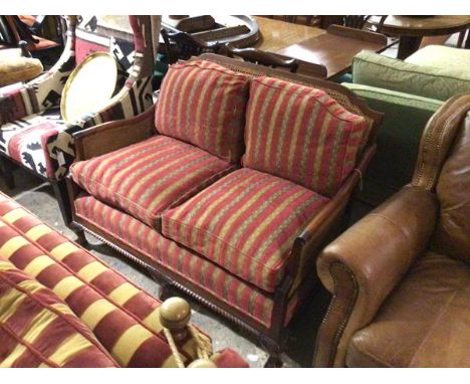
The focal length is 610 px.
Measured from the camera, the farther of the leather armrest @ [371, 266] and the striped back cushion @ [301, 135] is the striped back cushion.
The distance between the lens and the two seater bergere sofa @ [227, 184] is 2.48 m.
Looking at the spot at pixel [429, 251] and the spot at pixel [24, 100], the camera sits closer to the spot at pixel [429, 251].
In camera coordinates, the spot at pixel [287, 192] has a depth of 2.41 m.
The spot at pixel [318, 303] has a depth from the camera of 2.57 m.
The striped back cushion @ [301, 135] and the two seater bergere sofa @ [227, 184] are 0.36 m apart.
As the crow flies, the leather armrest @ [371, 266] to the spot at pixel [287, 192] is 0.56 m.
